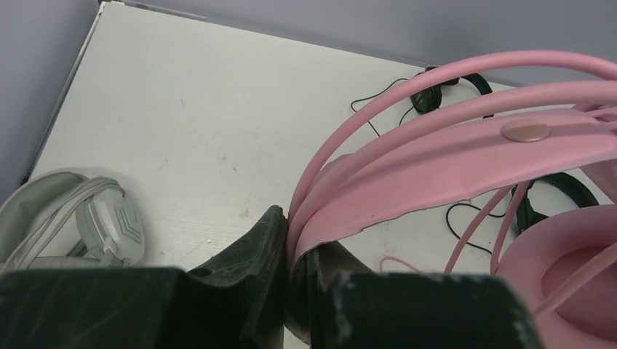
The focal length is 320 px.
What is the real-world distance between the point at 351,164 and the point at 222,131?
19.73 inches

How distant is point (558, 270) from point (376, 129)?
457mm

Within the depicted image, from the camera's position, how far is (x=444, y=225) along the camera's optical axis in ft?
1.881

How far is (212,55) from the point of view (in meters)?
0.611

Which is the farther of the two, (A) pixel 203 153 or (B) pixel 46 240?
(A) pixel 203 153

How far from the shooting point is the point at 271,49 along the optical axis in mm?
635

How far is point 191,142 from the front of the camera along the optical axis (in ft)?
1.807

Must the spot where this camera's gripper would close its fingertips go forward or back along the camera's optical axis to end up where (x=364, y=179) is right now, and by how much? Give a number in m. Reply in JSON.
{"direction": "back", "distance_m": 0.051}

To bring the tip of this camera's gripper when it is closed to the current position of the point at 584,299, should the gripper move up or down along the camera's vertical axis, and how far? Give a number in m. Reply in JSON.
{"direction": "down", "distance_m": 0.047}

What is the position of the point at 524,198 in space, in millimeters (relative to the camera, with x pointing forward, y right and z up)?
(575, 402, -36)

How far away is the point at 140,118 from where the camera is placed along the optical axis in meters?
0.550

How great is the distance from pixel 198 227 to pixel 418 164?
0.472 meters

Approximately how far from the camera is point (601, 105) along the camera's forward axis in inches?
3.41

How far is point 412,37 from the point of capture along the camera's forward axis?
61.9cm

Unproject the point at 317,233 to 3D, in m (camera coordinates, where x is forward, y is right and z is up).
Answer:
(0.097, 0.003, -0.017)

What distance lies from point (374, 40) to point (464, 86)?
223mm

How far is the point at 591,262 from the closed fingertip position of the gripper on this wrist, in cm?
15.7

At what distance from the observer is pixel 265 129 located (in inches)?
22.82

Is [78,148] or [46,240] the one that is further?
[78,148]

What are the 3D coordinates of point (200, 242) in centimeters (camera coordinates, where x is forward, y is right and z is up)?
(50.2, -17.0, -10.2)

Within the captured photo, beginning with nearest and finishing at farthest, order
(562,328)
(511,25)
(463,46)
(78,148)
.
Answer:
(562,328) < (78,148) < (511,25) < (463,46)

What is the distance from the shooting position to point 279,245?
107 millimetres

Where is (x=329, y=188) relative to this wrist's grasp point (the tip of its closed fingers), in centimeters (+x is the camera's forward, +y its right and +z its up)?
(-4.8, 1.2, 1.4)

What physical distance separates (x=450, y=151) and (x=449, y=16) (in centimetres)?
58.8

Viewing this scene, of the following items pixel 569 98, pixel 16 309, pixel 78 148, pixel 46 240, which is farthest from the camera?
pixel 78 148

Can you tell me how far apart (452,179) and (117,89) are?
0.627m

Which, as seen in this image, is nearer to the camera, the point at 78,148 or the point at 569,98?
the point at 569,98
